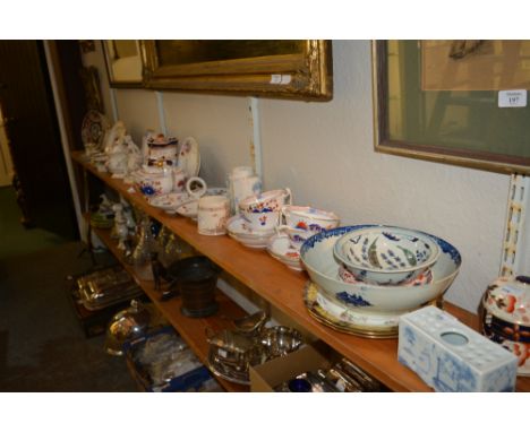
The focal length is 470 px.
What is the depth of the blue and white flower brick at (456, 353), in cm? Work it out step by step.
Edge pixels: (399, 317), (515, 390)
Actual size ≈ 16.5 cm
Size in pixels = √((515 − 399)² + (390 − 317)²) = 137 px
Depth = focal length × actual size / size in pixels = 470 × 16.5 / 137 = 56.6 cm
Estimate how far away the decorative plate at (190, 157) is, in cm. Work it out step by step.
Edge pixels: (189, 137), (189, 177)
Actual size ≈ 13.9 cm
Size in pixels = 177 − 137 = 40 px
Depth = focal length × actual size / size in pixels = 470 × 13.9 / 40 = 163.3 cm
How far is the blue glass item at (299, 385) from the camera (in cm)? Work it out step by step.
Edge pixels: (287, 385), (311, 385)
Actual size ≈ 5.0 cm
Size in pixels = 311 − 287 = 24 px
Depth = focal length × actual size / size in pixels = 470 × 5.0 / 24 = 97.9 cm
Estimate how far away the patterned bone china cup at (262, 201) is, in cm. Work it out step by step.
Edge pixels: (238, 206), (291, 197)
Actual size ≈ 12.0 cm
Size in pixels = √((291 − 238)² + (206 − 197)²) = 54 px
Depth = focal length × actual size / size in pixels = 470 × 12.0 / 54 = 104.4 cm
